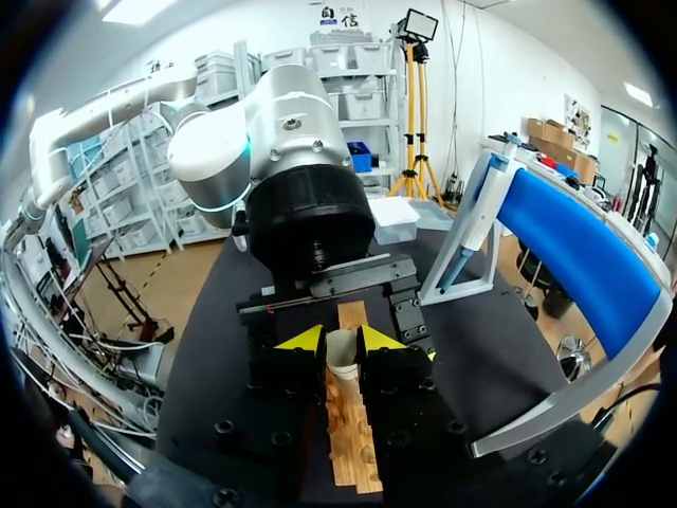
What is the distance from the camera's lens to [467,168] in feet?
7.62

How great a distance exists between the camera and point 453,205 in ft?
7.43

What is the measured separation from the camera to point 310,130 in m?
0.16

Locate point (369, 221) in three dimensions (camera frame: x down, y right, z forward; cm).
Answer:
(-1.2, 1.3, 10.5)

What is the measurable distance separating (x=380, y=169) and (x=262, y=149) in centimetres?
171.7

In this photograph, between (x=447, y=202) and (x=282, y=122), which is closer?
(x=282, y=122)

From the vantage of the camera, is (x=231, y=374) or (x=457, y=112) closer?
(x=231, y=374)

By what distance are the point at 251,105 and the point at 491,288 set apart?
0.50 metres

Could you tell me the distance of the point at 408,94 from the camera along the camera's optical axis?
4.189 ft

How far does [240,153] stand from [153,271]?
8.240ft

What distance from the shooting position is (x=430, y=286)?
1.161 feet

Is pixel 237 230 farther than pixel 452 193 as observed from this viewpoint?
No

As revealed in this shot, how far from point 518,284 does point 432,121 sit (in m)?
1.80

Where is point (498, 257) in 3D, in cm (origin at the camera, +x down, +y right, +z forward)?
(8.6, 130.0, 153.5)

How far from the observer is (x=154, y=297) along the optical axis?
1445mm

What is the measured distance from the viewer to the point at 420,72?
1361 mm

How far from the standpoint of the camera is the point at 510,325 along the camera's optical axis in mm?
302

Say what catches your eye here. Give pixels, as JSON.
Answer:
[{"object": "tube", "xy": [341, 349]}, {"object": "rack", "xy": [349, 433]}]
